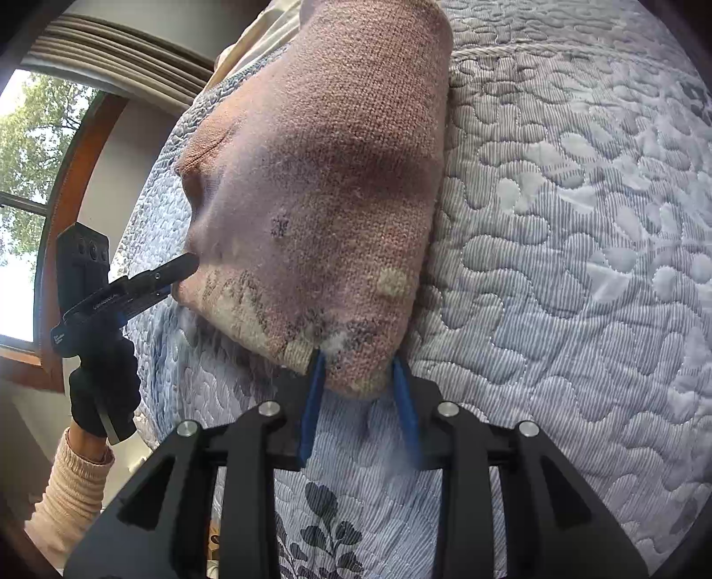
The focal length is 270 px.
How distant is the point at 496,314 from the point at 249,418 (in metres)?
0.107

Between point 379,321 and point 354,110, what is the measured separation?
9.4 centimetres

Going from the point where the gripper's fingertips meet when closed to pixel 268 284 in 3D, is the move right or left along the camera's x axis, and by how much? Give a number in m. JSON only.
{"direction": "left", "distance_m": 0.047}

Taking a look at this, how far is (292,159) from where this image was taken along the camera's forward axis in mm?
117

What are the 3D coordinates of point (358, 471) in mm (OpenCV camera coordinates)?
(0, 100, 128)

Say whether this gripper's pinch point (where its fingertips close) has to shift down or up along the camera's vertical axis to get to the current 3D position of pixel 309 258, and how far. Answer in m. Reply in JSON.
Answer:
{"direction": "up", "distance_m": 0.052}

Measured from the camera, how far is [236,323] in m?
0.148

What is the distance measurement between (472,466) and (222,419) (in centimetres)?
21.2

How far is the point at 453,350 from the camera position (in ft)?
0.397

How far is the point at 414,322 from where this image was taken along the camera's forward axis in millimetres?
136

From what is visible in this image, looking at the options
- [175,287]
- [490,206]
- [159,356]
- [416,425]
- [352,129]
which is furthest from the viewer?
[159,356]

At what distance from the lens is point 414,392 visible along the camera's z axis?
90 mm

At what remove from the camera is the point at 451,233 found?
13.5 cm

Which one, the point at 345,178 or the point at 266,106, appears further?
the point at 266,106

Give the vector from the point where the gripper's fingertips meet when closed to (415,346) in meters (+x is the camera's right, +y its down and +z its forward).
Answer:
(0.028, -0.010, 0.003)

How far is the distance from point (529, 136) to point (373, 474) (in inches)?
8.29

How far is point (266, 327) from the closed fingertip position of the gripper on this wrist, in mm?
51

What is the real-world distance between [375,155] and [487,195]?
68 mm

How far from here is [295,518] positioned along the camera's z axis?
0.461ft

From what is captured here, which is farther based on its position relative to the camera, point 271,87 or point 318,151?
point 271,87

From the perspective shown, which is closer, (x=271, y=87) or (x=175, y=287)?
(x=271, y=87)

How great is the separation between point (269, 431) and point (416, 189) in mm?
110

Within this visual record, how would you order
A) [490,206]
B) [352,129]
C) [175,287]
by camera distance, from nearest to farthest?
1. [352,129]
2. [490,206]
3. [175,287]

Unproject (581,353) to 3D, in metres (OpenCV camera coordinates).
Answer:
(0.089, 0.024, 0.079)

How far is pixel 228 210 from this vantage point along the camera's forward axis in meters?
0.156

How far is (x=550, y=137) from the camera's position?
107 millimetres

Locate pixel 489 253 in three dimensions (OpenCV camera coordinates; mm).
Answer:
(64, -19, 121)
